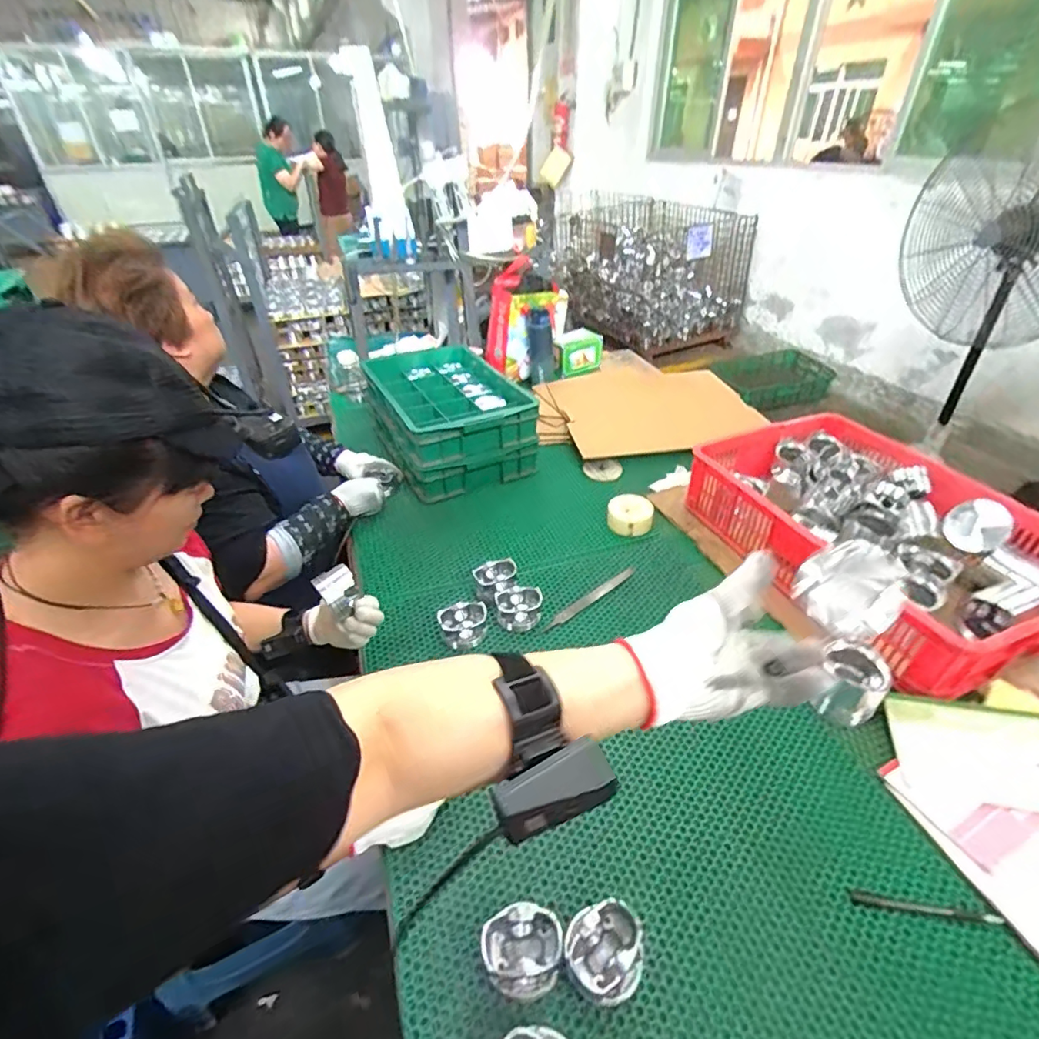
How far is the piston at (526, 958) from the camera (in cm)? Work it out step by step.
Edge pixels: (521, 901), (521, 1003)
Physical span ≈ 10.8 cm
Span in the image = 1003 - 901 = 102 px
Focal length ≈ 520 px
Distance from the camera = focal length * physical span / span in the image = 520 * 10.8 / 102 = 55.1 cm
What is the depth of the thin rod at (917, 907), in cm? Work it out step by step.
Edge pixels: (848, 896), (1005, 924)
Physical span ≈ 18.3 cm
Span in the image = sqrt((1005 - 848)^2 + (924 - 896)^2) = 159 px
Distance from the camera = focal length * physical span / span in the image = 520 * 18.3 / 159 = 59.8 cm
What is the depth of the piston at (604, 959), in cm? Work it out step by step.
Edge pixels: (607, 898), (606, 1007)
Physical span ≈ 11.5 cm
Span in the image = sqrt((607 - 606)^2 + (1007 - 898)^2) = 109 px
Distance from the camera = focal length * physical span / span in the image = 520 * 11.5 / 109 = 54.9 cm
